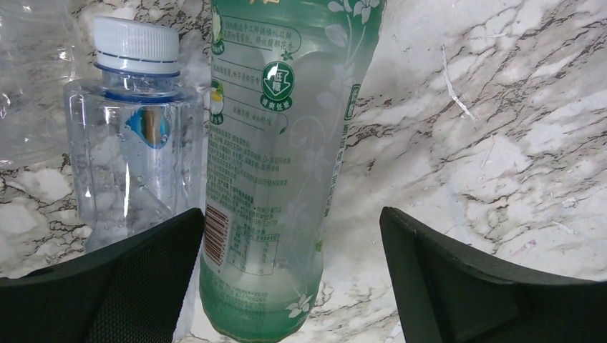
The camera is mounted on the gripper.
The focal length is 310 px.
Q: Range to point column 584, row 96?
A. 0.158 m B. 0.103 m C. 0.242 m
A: A
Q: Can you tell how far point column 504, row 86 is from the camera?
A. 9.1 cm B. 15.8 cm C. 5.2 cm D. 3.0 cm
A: B
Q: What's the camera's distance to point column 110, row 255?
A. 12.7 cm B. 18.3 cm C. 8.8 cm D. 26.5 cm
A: C
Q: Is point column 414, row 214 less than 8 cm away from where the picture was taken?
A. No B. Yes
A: A
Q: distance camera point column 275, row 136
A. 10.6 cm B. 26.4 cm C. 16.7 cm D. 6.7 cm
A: A
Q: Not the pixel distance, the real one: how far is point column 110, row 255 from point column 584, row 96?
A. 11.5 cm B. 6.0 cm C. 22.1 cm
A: C
